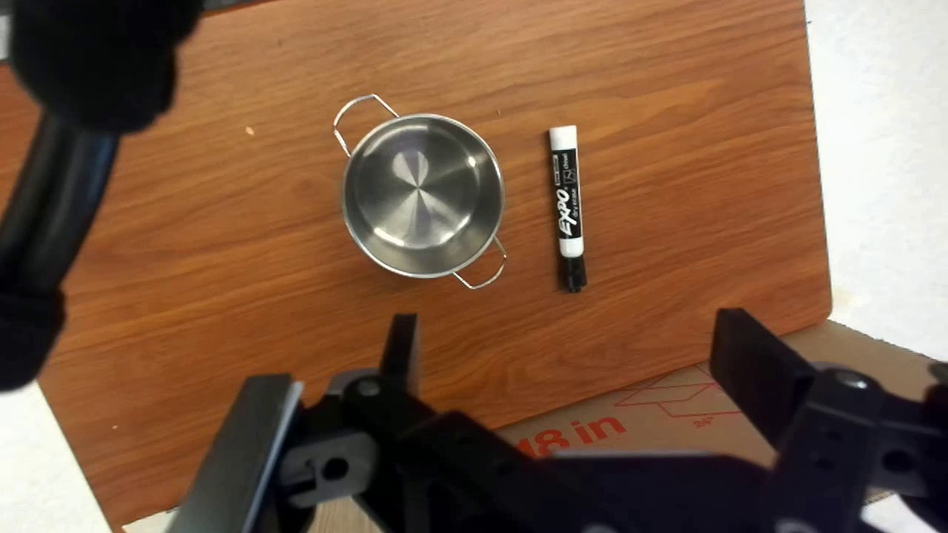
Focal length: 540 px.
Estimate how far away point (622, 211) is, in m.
0.418
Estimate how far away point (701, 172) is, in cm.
42.1
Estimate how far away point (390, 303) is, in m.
0.406
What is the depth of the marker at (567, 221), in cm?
40.1
